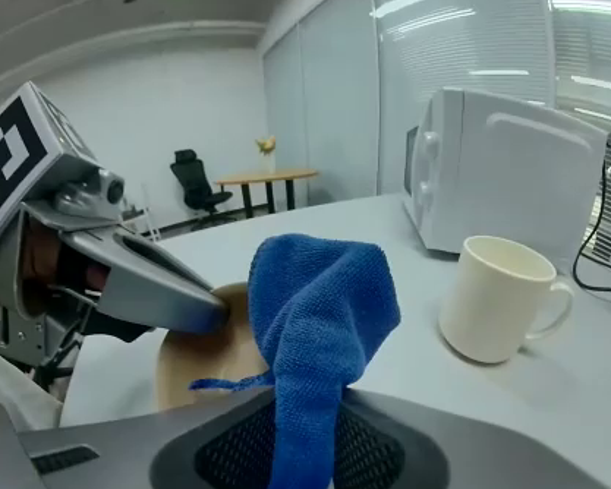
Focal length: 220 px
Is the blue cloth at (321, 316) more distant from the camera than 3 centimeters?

yes

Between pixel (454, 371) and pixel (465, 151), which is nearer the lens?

pixel (454, 371)

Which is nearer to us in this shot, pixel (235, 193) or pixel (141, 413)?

pixel (141, 413)

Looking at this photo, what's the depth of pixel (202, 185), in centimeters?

290.7 centimeters

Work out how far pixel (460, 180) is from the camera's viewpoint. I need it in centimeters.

26.9 centimeters

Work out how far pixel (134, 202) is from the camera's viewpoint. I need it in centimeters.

277.4 centimeters

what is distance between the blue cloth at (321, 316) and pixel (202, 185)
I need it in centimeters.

327.6 centimeters

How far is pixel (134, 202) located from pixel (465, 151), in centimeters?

372.0 centimeters

